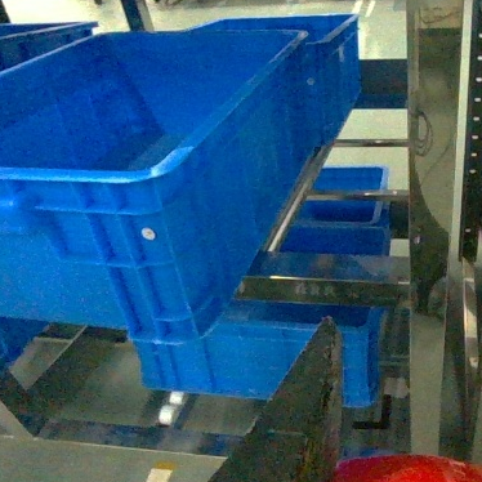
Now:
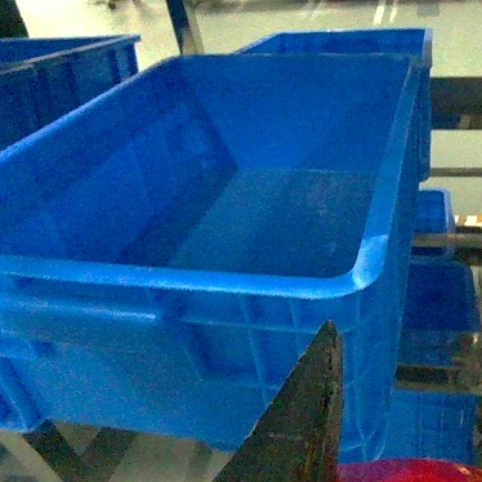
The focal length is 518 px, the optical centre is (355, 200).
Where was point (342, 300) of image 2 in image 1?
[144, 186]
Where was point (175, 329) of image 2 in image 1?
[33, 215]
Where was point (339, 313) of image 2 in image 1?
[143, 198]
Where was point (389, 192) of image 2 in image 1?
[214, 123]
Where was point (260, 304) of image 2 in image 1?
[90, 192]
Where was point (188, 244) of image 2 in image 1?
hidden
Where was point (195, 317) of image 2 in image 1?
[45, 205]
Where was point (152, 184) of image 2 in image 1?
[79, 143]
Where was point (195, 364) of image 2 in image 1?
[51, 244]
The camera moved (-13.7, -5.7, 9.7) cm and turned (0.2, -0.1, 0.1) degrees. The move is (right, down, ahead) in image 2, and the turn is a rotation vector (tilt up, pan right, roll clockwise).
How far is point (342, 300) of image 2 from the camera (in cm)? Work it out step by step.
Match in image 1: (144, 186)
Lens distortion: small
With the camera's turn undone = (144, 186) rotated by (-0.2, 0.1, -0.1) degrees = (145, 188)
Disparity in x = 145 − 342 = -197 px
Pixels from centre = 145 − 355 = -210 px
Depth = (focal length × move right − pixels from centre × move ahead) ÷ disparity = (518 × (-13.7) − (-210) × 9.7) ÷ (-197) = (-7096.6 − (-2037)) ÷ (-197) = -5059.6 ÷ (-197) = 25.7 cm
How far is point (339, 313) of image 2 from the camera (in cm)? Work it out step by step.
Match in image 1: (143, 198)
Lens distortion: small
With the camera's turn undone = (143, 198) rotated by (-0.2, 0.1, -0.1) degrees = (144, 200)
Disparity in x = 144 − 339 = -195 px
Pixels from centre = 144 − 355 = -211 px
Depth = (focal length × move right − pixels from centre × move ahead) ÷ disparity = (518 × (-13.7) − (-211) × 9.7) ÷ (-195) = (-7096.6 − (-2046.7)) ÷ (-195) = -5049.9 ÷ (-195) = 25.9 cm
